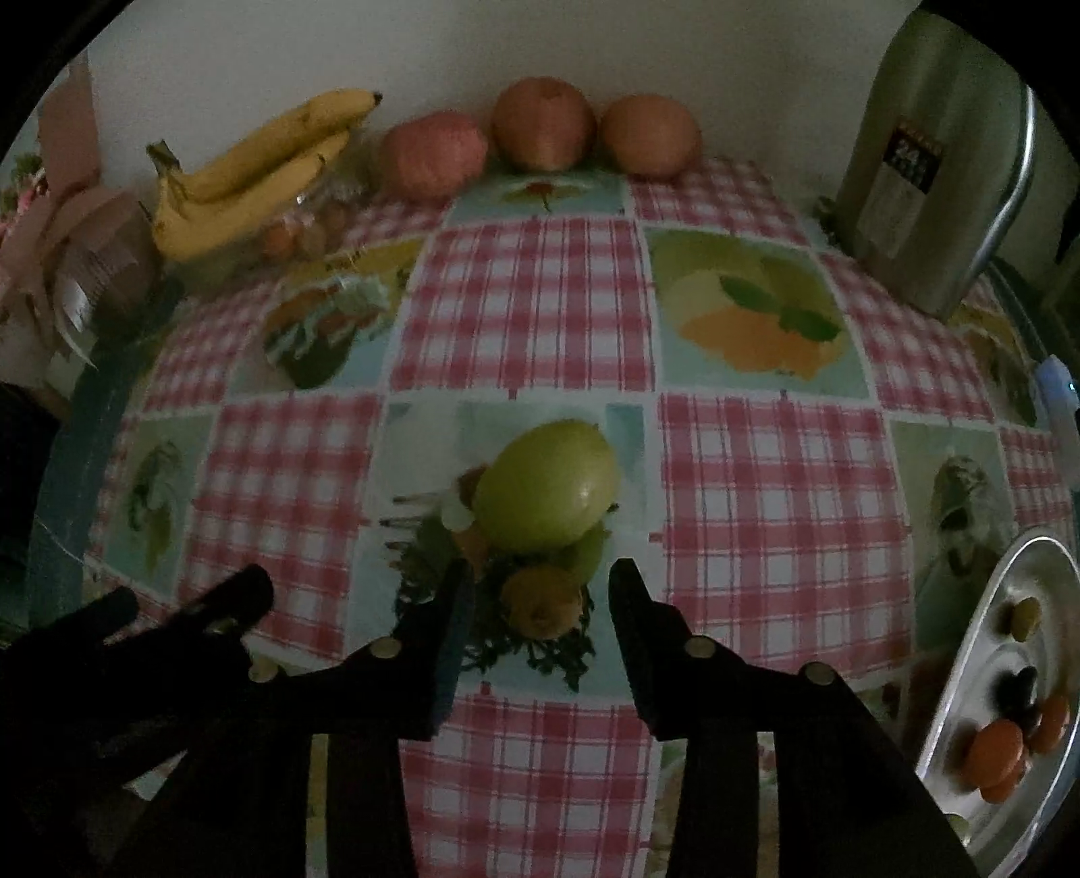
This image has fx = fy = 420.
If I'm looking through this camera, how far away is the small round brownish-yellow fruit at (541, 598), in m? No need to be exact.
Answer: 0.12 m
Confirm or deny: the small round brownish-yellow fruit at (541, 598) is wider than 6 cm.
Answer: Nope
